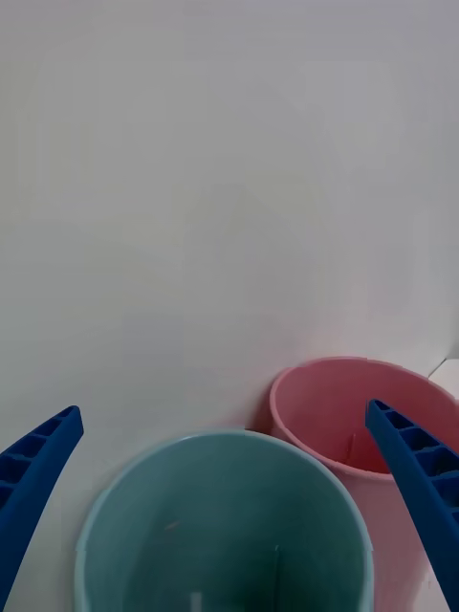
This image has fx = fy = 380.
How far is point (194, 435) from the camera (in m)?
0.289
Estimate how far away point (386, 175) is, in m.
0.402
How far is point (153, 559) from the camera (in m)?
0.283
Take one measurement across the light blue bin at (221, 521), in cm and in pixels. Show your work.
Actual size ≈ 16.6 cm
Opposite edges: (86, 521), (362, 521)
Apparent size = 362 - 86 = 276 px
